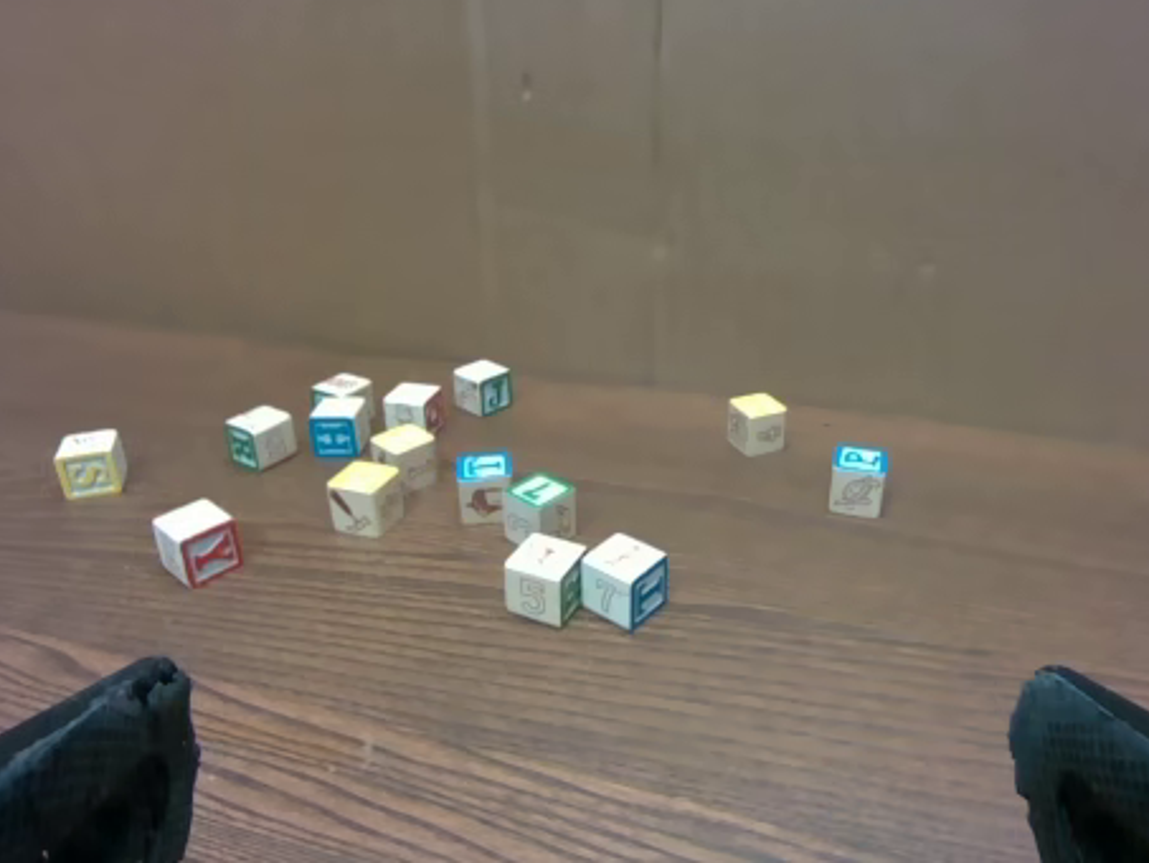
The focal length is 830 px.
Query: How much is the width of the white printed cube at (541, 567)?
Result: 1.4 inches
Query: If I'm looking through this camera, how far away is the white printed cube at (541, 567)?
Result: 15.4 inches
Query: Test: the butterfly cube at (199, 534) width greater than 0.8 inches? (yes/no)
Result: yes
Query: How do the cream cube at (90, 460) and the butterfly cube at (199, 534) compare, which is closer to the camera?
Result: the butterfly cube
